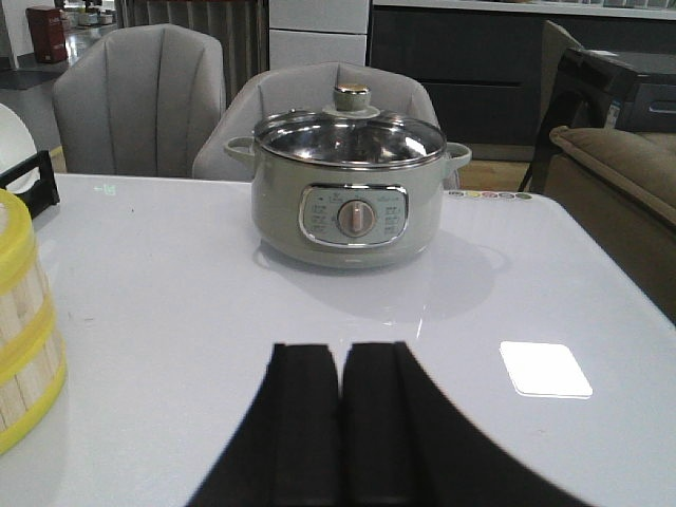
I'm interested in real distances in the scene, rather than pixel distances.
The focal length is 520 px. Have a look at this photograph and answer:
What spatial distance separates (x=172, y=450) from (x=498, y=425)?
0.25 m

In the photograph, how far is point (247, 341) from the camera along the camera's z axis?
0.51m

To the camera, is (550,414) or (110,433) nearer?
(110,433)

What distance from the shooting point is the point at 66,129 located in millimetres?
1424

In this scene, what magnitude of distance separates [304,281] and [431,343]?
16.9 centimetres

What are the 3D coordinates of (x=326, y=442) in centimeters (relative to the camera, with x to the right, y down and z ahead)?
(-0.1, 3.4, 8.8)

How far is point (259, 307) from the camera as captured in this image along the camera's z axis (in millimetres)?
556

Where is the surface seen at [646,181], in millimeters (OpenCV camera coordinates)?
(750, -144, 1261)

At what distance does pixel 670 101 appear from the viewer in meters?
1.66

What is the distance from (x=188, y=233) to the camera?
701 millimetres

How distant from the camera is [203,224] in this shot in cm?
72.6

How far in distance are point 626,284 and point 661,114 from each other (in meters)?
1.33

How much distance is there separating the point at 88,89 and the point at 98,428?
1.26 m

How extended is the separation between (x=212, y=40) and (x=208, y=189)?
2.474 ft

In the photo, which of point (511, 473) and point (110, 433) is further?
point (110, 433)

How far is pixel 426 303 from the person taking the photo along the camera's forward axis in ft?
1.90

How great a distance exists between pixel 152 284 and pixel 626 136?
1.38m

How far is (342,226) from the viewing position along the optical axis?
0.56m

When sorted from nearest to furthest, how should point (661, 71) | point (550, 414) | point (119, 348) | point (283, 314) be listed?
point (550, 414), point (119, 348), point (283, 314), point (661, 71)

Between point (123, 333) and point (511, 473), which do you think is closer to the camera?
point (511, 473)

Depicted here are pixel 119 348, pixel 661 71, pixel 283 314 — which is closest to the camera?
pixel 119 348

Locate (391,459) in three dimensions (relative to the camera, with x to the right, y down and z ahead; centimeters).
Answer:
(0.9, 3.6, 8.6)

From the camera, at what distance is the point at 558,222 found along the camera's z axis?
2.603 ft
